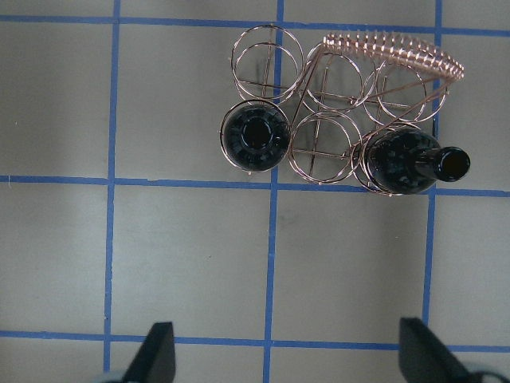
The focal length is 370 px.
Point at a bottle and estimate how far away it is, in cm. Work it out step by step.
Pixel: (406, 159)
Endpoints: (406, 127), (426, 188)
Apparent size = sqrt((426 - 406)^2 + (188 - 127)^2) = 64 px
True size: about 6.7 cm
Depth = focal length * true size / apparent size = 370 * 6.7 / 64 = 38.7 cm
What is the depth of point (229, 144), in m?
0.393
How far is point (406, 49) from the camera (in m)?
0.225
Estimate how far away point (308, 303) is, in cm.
55.7
